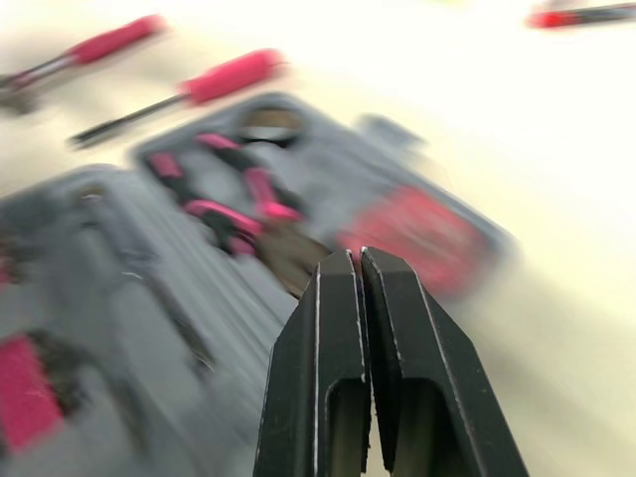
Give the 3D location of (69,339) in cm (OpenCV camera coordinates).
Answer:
(-10.4, 4.2, 16.1)

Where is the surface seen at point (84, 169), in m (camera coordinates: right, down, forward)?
(-0.132, -0.038, 0.219)

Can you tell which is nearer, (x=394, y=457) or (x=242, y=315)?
(x=394, y=457)

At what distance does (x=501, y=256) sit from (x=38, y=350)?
202 millimetres

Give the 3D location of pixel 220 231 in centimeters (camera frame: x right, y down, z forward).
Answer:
(-4.8, -0.3, 19.1)

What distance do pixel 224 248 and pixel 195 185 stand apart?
5.1 cm

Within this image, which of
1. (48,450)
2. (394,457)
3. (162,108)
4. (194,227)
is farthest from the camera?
(162,108)

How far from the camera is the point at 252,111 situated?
261 millimetres

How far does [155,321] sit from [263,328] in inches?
1.85

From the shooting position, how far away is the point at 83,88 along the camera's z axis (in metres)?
0.318

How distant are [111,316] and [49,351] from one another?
2.5 centimetres

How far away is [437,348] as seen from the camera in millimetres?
63

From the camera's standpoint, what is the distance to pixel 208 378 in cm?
14.8

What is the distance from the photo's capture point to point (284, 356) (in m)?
0.065

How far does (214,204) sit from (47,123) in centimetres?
18.2

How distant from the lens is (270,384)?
0.061 meters

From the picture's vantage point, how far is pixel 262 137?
24.3cm

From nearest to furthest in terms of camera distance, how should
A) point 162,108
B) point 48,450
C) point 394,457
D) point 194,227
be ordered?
point 394,457 < point 48,450 < point 194,227 < point 162,108

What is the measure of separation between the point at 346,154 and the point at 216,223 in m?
0.088

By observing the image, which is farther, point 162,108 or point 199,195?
point 162,108

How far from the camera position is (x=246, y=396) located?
0.472 feet

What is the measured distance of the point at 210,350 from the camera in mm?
155

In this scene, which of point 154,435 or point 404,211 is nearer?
point 154,435
